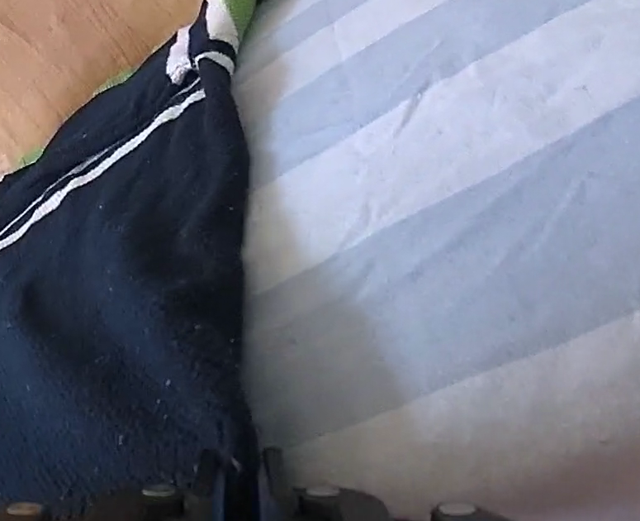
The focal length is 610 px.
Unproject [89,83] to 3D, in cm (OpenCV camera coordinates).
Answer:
(-25.2, -20.3, 63.6)

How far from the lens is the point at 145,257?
207 millimetres

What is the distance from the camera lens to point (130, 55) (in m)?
0.61

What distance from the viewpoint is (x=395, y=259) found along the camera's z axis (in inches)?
6.99

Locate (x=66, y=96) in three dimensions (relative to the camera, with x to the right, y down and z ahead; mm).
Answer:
(-285, -194, 647)

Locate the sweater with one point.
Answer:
(104, 316)

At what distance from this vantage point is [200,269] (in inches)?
7.63

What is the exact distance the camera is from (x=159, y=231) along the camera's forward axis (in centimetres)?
22.3

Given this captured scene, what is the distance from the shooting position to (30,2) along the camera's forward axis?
57.9 cm

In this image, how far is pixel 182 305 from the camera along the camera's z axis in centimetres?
17.7

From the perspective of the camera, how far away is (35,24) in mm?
595
